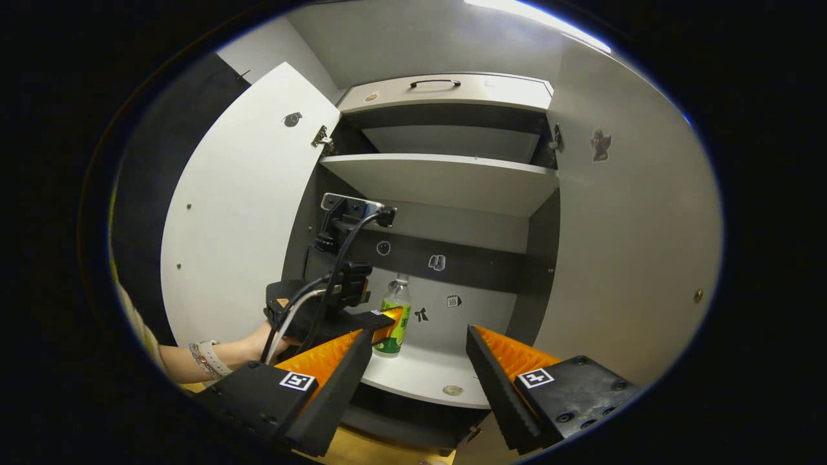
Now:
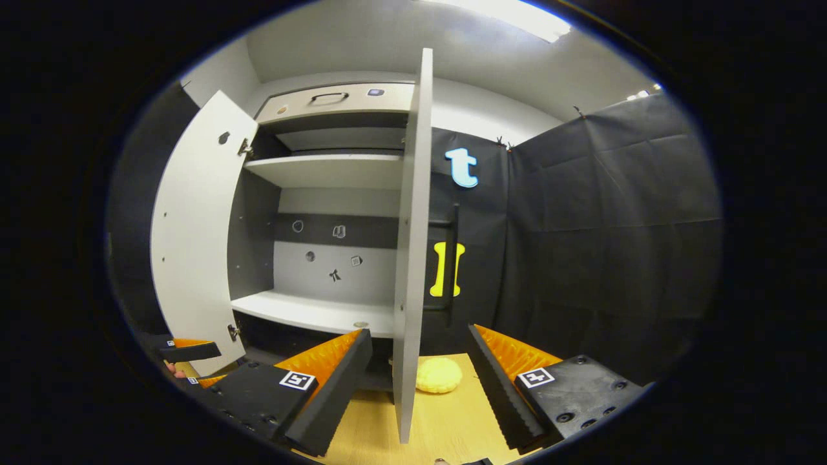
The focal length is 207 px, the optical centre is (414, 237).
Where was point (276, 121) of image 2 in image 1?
[365, 109]
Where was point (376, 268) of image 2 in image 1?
[478, 312]
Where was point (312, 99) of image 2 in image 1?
[411, 86]
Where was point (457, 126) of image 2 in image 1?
hidden
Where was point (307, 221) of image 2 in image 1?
[397, 243]
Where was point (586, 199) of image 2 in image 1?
out of view
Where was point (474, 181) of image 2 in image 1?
hidden
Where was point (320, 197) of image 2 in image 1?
[418, 214]
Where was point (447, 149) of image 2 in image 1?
hidden
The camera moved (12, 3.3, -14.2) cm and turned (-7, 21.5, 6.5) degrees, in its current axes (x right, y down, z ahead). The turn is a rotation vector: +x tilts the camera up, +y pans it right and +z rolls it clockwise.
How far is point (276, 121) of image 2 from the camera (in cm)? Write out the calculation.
In image 1: (365, 109)
Lens distortion: too large to triangulate
Estimated depth ≈ 41.0 cm
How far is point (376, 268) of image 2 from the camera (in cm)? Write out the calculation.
In image 1: (478, 312)
Lens distortion: too large to triangulate
Estimated depth ≈ 67.0 cm
